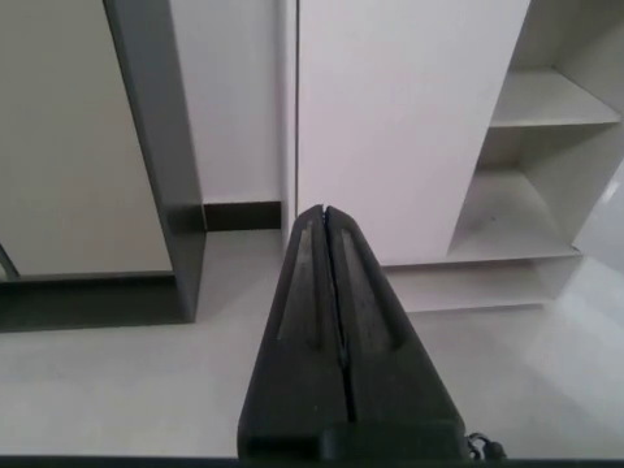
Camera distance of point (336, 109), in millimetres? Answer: 466 millimetres
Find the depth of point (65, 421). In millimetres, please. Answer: 559 millimetres
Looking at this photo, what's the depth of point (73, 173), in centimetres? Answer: 48.0 centimetres
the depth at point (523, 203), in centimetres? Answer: 73.7 centimetres
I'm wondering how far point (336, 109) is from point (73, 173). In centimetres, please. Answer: 31.1 centimetres
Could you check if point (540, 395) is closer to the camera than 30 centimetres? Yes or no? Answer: no
